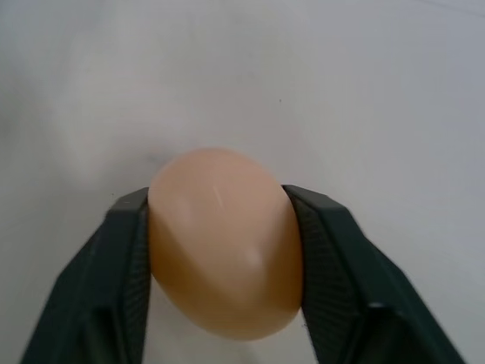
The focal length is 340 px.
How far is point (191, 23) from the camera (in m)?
0.195
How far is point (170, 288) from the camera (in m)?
0.080
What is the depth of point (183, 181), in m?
0.083
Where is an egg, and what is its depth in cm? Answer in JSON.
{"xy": [224, 240], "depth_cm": 7.5}
